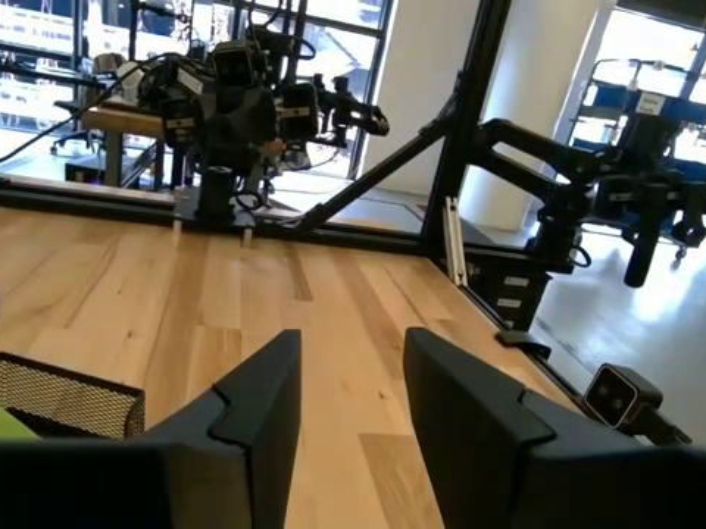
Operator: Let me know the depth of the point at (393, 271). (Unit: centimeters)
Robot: Depth: 72.9 cm.
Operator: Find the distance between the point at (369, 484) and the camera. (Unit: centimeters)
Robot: 31.9 cm from the camera.
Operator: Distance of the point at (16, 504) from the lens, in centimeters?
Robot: That's 3.3 cm.
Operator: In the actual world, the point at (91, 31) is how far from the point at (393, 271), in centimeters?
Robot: 396.6 cm or so.
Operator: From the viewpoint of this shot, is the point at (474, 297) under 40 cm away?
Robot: no
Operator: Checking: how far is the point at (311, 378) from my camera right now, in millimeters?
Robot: I'd estimate 421 mm.
